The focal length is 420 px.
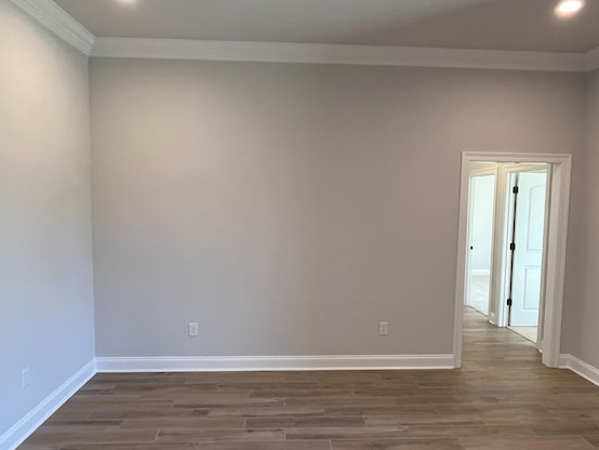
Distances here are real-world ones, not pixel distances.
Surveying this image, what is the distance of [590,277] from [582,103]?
157cm

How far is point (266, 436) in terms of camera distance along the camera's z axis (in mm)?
2722

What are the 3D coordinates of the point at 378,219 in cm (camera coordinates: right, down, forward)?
(71, -5, 374)

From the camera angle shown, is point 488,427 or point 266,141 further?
point 266,141

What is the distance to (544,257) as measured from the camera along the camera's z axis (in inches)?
158

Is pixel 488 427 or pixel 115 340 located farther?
pixel 115 340

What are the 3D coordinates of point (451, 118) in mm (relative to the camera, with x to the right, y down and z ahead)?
(1350, -945, 3714)

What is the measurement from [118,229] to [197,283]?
2.70 ft

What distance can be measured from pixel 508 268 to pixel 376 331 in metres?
2.43

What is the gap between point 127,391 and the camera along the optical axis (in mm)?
3365

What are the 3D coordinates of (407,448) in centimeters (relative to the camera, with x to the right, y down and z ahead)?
(68, 140, 260)

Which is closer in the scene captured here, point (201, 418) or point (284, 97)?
point (201, 418)

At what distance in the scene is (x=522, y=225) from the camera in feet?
16.8

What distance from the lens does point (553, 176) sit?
3.88 meters

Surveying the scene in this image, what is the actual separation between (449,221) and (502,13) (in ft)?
5.48

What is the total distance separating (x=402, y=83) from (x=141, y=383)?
340cm

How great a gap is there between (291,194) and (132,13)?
5.90 ft

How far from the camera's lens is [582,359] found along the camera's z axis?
12.4ft

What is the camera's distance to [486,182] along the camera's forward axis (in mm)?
9497

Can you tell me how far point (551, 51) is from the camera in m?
3.61

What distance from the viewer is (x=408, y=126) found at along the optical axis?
12.2 ft
